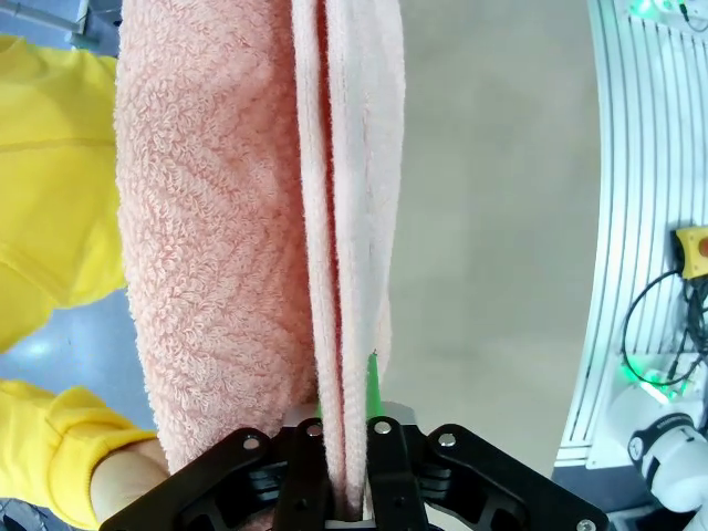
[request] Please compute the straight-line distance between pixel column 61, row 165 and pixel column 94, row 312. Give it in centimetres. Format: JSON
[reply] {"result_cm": 159.4}
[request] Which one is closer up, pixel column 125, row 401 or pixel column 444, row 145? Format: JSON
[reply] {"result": "pixel column 444, row 145"}
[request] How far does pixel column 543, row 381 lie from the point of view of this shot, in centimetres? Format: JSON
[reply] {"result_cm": 47.3}
